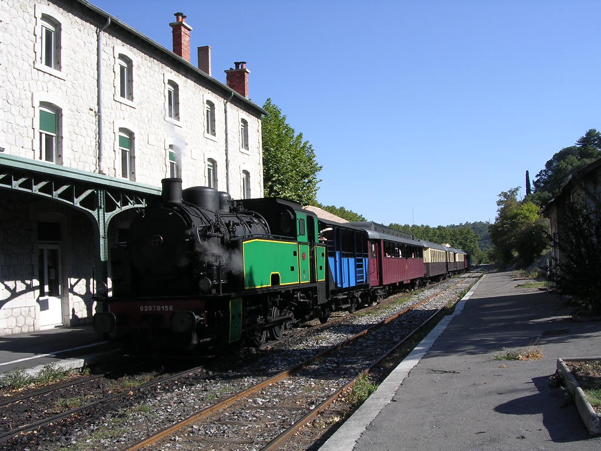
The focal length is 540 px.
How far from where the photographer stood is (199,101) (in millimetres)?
20312

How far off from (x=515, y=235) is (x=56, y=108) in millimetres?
53075

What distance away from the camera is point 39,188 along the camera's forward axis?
10.0 meters

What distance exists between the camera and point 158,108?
17.9 metres

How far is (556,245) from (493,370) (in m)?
6.54

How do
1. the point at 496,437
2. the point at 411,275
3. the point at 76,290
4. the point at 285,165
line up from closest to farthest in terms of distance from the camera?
1. the point at 496,437
2. the point at 76,290
3. the point at 411,275
4. the point at 285,165

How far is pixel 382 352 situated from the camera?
10.0 metres

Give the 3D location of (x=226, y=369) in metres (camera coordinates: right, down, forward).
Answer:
(-1.20, 2.34, 8.73)

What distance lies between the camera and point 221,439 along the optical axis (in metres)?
5.34

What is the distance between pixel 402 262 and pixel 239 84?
10967mm

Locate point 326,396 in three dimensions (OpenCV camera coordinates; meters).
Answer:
(0.34, 2.20, 6.94)

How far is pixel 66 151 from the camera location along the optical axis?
1395 centimetres

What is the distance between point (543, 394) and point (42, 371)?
6.97m

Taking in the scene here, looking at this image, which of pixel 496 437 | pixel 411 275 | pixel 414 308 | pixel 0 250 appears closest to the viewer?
pixel 496 437

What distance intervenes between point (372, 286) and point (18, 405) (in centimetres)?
1344

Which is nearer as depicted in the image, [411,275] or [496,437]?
[496,437]

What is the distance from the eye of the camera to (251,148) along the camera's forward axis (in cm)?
2441

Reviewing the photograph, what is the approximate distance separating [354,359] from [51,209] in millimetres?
8759

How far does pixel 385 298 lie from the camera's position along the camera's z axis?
2322 centimetres

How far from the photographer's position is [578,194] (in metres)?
17.4

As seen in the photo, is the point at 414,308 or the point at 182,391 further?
the point at 414,308

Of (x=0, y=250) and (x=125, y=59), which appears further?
(x=125, y=59)

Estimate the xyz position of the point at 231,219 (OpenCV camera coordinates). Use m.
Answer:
(-1.29, -0.12, 10.08)
